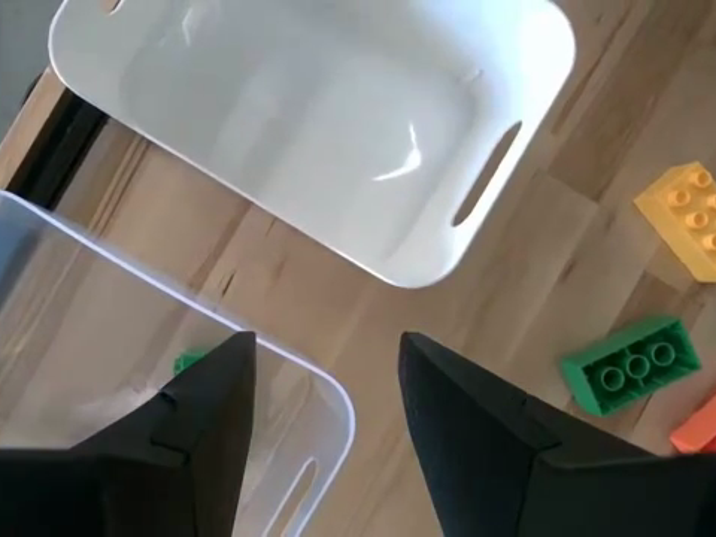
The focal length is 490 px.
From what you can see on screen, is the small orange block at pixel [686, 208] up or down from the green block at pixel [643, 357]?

Up.

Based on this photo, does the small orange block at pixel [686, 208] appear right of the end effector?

Yep.

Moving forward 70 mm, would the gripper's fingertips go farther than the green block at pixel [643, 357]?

Nope.

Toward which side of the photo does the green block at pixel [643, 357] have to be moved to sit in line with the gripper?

Left.

